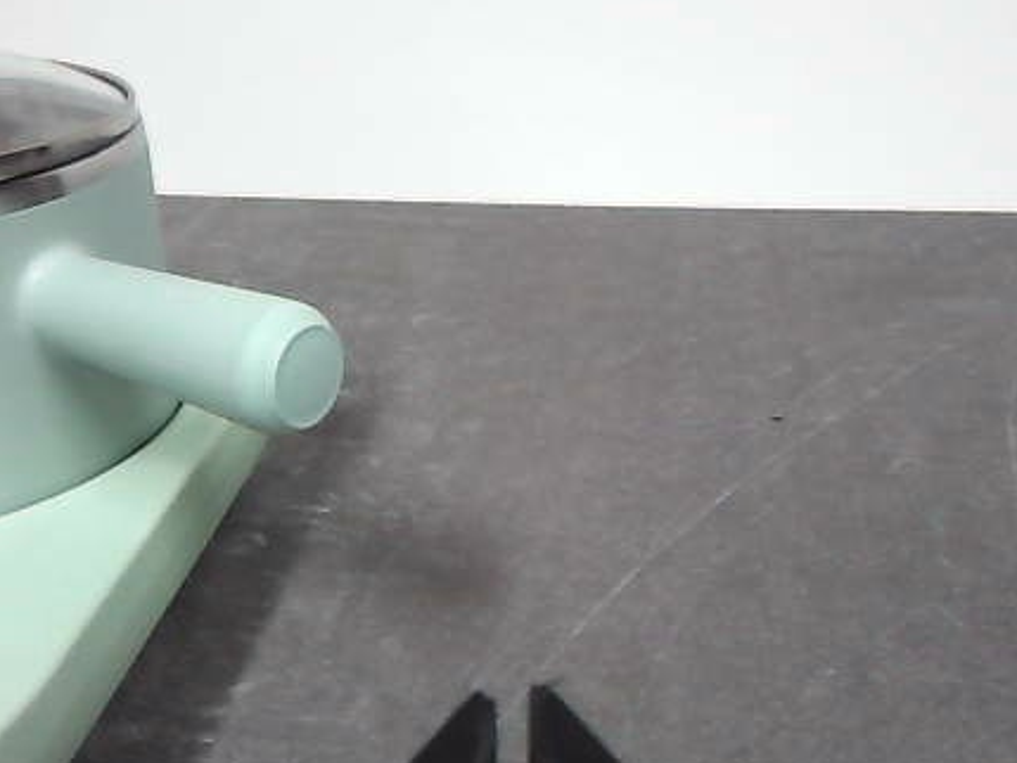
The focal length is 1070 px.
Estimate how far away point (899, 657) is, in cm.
32.9
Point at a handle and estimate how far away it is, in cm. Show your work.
Position in the image: (254, 356)
Endpoints: (164, 388), (199, 282)
Size in the image = sqrt((199 - 164)^2 + (388 - 282)^2) = 112 px
True size: about 2.7 cm
Distance = focal length * true size / size in the image = 1070 * 2.7 / 112 = 25.8 cm
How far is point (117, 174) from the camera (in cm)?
29.6
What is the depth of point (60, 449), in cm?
29.9
